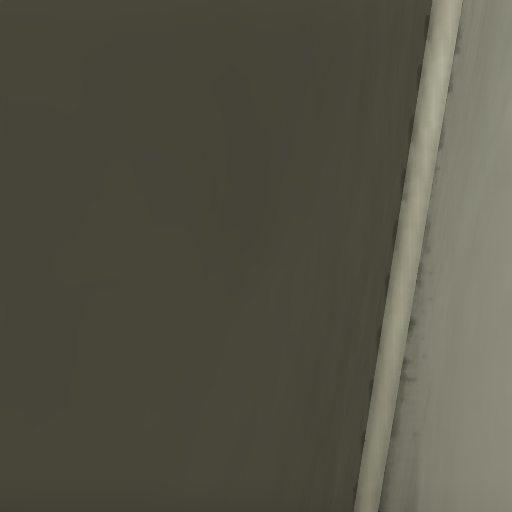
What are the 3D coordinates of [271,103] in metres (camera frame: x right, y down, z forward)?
(0.006, -0.057, 0.158)

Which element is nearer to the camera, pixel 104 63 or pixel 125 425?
pixel 104 63

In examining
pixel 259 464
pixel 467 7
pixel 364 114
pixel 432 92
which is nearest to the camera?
pixel 259 464

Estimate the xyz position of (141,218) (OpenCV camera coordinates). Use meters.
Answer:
(-0.025, -0.008, 0.093)

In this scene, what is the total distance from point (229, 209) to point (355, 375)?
2.266 ft

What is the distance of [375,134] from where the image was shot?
1.598 feet

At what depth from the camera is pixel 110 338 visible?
0.294ft

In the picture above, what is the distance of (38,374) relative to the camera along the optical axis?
0.073 metres

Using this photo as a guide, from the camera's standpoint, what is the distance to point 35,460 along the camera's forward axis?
0.075 metres

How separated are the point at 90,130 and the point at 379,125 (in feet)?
1.612

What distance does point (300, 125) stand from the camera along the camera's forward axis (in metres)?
0.198

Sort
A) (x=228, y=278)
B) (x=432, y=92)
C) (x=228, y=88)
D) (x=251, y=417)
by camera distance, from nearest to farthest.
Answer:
1. (x=228, y=88)
2. (x=228, y=278)
3. (x=251, y=417)
4. (x=432, y=92)

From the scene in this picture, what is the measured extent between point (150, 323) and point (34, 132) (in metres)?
0.053

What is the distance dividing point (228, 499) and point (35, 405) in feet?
0.447

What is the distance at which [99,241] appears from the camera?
8.2cm

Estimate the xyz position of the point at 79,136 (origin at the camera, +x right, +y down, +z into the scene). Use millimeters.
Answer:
(-31, -21, 73)

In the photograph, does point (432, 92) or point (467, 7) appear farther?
point (432, 92)

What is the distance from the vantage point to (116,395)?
0.310 ft

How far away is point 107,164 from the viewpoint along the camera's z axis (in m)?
0.081

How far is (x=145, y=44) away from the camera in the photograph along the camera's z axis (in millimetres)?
86

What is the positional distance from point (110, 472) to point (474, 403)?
0.196 m

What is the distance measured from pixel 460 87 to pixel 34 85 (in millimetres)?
888

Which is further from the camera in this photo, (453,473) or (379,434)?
(379,434)
